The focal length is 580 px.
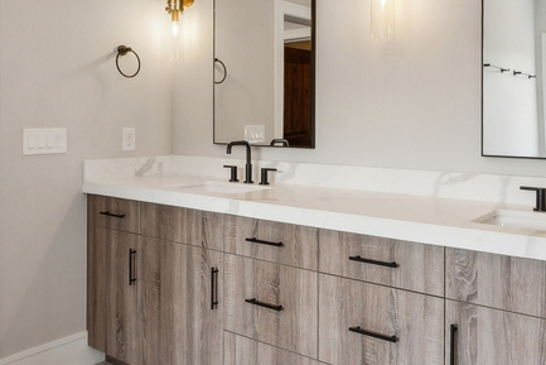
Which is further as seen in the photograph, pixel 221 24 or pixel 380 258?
pixel 221 24

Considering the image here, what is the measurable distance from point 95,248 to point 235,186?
2.51 feet

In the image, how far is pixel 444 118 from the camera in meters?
2.28

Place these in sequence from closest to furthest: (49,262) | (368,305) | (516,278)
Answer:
(516,278)
(368,305)
(49,262)

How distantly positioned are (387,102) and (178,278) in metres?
1.16

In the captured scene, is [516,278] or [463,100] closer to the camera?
[516,278]

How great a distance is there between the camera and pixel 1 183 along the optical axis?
261 centimetres

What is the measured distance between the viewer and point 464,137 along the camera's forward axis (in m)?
2.23

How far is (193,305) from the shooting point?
2477mm

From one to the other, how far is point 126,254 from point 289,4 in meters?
1.39

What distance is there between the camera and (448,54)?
2253 mm

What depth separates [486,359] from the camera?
166cm

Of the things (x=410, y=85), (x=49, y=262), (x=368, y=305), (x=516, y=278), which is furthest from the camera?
(x=49, y=262)

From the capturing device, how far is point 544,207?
6.52 feet

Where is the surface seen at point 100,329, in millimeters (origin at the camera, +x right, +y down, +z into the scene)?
(-838, 699, 2950)

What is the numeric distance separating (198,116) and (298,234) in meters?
1.34

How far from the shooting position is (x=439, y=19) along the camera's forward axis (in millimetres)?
2265

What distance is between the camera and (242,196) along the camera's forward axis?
2376mm

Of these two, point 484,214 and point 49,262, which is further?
point 49,262

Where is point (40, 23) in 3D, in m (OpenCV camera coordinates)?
(-1.07, -0.74, 2.66)

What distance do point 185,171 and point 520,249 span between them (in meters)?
2.09

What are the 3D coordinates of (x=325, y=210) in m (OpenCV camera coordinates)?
(0.18, 0.09, 1.98)

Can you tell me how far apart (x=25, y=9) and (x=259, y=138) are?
122cm
